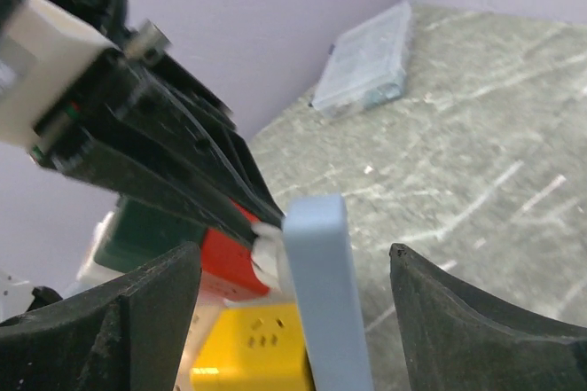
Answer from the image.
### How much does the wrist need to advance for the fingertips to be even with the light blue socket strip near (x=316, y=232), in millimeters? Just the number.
13

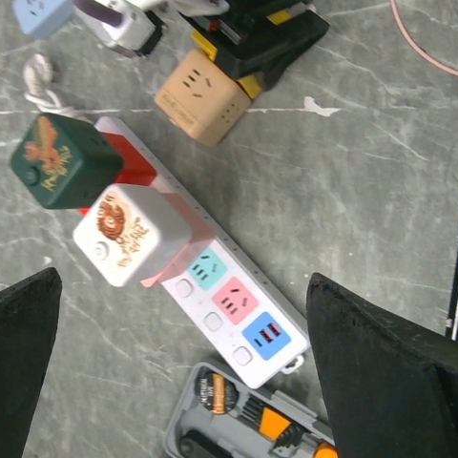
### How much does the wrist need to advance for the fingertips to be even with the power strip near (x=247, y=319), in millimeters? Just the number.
96

